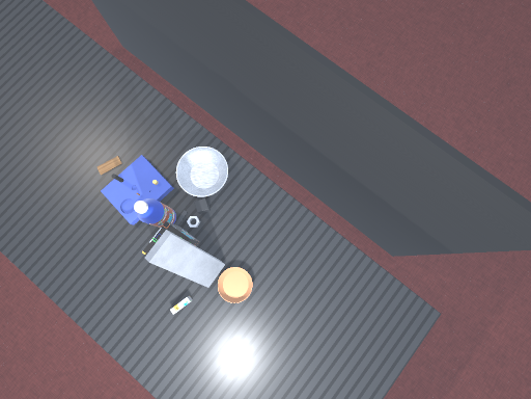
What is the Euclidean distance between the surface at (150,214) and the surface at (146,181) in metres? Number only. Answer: 0.193
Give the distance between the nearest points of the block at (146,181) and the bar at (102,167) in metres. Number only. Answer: 0.034
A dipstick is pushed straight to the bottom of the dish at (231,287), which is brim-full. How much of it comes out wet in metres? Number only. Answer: 0.021
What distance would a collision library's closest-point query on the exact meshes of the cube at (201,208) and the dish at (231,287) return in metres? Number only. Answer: 0.180
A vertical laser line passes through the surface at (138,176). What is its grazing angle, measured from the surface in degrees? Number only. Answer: 90
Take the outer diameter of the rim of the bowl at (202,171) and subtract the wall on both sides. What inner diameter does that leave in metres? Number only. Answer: 0.149
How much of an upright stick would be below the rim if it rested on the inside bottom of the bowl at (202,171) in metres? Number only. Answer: 0.037
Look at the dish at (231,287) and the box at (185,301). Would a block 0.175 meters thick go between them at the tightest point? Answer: No.
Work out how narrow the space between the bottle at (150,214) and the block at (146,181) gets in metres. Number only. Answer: 0.017
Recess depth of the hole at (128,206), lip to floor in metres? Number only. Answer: 0.010
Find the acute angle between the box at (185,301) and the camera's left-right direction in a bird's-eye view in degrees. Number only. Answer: 37
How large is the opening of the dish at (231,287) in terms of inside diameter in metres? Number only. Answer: 0.096
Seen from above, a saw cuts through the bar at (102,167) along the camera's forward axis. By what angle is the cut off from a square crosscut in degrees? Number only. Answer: 30
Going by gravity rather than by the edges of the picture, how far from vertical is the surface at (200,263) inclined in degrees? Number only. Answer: 30
